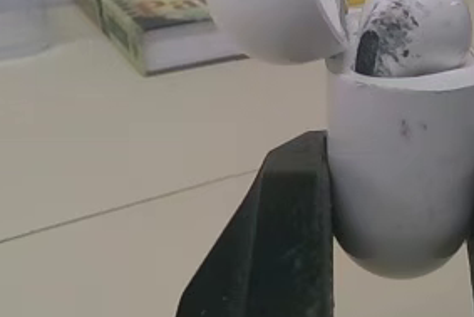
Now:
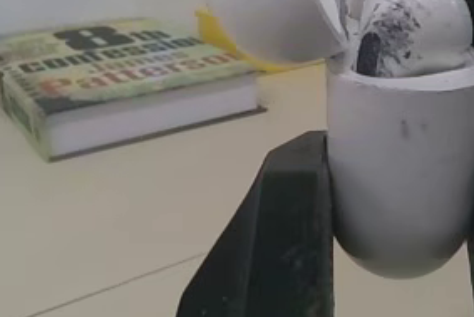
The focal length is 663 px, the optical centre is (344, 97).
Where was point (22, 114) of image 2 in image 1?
[120, 32]
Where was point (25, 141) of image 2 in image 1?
[123, 58]
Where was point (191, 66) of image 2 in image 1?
out of view
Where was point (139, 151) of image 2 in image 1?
[229, 70]
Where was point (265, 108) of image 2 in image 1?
hidden
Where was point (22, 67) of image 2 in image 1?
out of view
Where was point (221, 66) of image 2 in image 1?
out of view
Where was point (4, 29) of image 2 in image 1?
out of view
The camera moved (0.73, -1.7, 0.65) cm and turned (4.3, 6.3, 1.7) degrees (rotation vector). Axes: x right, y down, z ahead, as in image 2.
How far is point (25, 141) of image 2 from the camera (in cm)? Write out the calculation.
In image 1: (123, 58)
Lens distortion: small
Without the rotation = (123, 58) rotated by (-4.3, -6.3, -1.7) degrees = (39, 115)
Parallax in y = 115 - 141 = -26 px
Pixels from centre = 115 - 97 = 18 px
Depth = (focal length × move down - pixels from centre × move ahead) / parallax = (663 × (-1.7) - 18 × 0.65) / (-26) = (-1127.1 - 11.7) / (-26) = -1138.8 / (-26) = 43.8 cm
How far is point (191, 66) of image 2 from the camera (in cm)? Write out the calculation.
In image 1: out of view, so can't triangulate
Depth by eye ≈ 50.3 cm
